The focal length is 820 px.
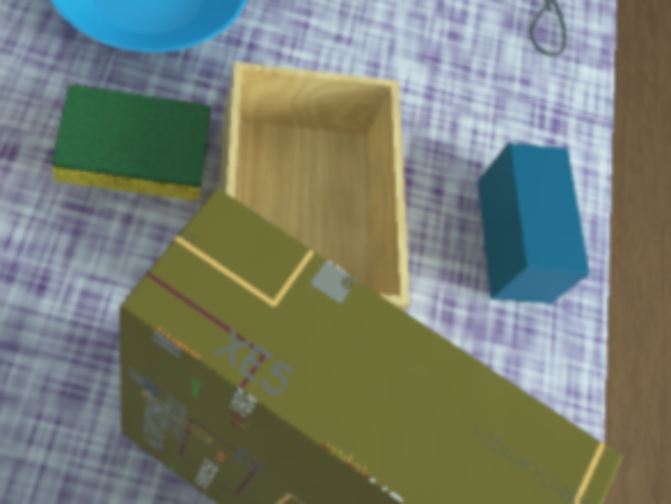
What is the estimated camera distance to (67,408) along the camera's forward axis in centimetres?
44.9

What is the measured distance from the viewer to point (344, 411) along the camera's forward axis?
276 mm

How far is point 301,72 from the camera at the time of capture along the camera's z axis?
0.509 meters

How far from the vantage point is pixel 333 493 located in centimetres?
30.2

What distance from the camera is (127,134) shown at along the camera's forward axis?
503mm

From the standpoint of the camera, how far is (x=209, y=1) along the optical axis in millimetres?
584

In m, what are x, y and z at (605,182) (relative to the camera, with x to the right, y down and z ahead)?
(0.187, -0.049, 0.603)

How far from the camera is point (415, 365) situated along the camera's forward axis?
289 mm

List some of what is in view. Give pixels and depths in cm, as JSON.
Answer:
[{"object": "sponge", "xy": [131, 143], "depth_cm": 50.1}]

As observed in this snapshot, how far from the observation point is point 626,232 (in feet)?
5.641
